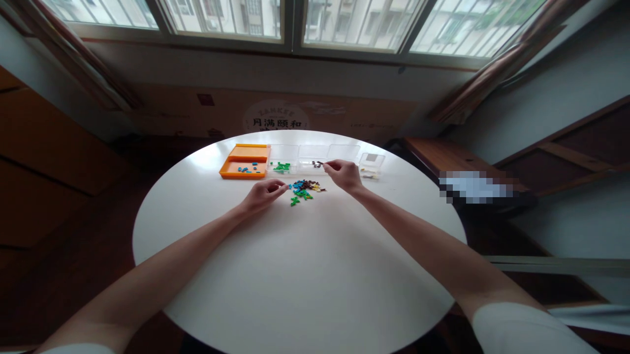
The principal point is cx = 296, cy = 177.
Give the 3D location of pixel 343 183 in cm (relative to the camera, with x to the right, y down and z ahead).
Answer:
(10.1, 1.8, 33.5)

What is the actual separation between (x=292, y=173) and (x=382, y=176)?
27.4 centimetres

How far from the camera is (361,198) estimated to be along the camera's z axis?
1.015ft

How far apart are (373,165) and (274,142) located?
0.377m

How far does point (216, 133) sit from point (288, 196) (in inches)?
51.47

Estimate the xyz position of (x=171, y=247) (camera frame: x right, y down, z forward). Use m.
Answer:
(-0.197, 0.147, 0.246)

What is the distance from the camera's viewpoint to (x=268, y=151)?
55.2cm

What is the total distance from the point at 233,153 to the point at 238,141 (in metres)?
0.123

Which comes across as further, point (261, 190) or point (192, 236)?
point (261, 190)

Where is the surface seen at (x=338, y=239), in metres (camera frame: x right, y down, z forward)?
(0.085, 0.166, 0.315)

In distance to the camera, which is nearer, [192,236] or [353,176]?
[192,236]

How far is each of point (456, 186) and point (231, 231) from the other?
116.6 cm

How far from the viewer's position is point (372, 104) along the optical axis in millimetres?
1141

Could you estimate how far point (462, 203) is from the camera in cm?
86.6

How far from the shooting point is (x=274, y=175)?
0.460 metres

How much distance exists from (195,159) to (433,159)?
1.349 m

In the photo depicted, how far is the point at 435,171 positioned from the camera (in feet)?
3.114

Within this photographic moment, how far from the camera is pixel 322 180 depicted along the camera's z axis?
44.6 centimetres

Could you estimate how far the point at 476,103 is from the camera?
103.3 centimetres

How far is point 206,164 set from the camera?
1.565 ft
